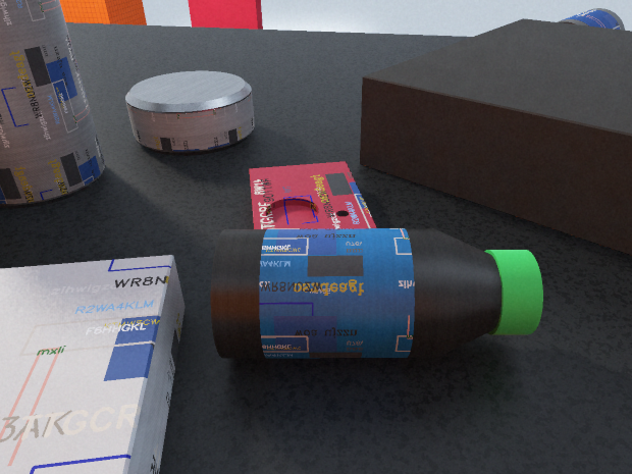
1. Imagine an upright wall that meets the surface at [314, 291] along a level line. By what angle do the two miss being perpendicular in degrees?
49°
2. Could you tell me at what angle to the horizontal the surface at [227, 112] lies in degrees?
90°
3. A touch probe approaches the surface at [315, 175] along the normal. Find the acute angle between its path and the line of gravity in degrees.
0°
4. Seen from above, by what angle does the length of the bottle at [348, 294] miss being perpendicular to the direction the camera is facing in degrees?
1°
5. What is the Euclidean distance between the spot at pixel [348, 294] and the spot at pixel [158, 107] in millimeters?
219 mm
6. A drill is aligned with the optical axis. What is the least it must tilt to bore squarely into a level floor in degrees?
57°
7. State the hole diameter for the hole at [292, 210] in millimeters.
26 mm
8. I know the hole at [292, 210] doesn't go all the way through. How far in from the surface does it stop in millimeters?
4 mm
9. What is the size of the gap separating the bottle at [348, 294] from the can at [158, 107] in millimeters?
154 mm
